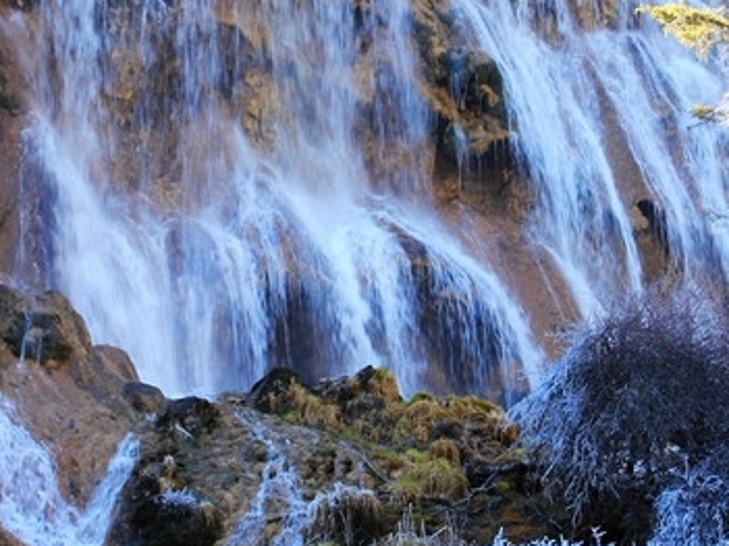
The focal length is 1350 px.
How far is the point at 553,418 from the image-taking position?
1102 cm

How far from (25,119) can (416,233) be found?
6.08 metres

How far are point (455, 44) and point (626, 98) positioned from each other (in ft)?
13.5

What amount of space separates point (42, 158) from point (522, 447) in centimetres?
910

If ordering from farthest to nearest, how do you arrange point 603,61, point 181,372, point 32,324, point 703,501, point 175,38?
point 603,61 > point 175,38 > point 181,372 > point 32,324 > point 703,501

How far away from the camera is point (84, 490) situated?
1180 centimetres

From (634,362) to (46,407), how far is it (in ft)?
17.8

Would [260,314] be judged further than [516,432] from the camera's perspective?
Yes

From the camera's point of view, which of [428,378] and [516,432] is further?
[428,378]

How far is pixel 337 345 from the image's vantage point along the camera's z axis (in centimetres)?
1823

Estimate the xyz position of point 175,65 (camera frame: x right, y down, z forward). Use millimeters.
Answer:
(-2833, -3121, 20253)

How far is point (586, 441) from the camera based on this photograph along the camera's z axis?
10.5 meters

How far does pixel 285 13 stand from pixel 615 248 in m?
6.92

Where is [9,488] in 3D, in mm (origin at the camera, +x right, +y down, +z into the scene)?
(-2955, 1792, 11527)

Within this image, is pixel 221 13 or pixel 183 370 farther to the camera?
pixel 221 13

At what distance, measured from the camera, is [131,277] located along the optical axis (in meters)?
17.8

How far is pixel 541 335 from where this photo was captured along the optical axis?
2038cm

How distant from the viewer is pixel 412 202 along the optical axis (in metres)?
22.0

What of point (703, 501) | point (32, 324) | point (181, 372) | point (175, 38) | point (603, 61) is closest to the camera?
point (703, 501)

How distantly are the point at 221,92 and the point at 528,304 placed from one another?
575 cm

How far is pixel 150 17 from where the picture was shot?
20.2m

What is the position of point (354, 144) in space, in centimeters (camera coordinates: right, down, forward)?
(-17, -210, 2190)

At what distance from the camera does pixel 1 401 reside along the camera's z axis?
484 inches
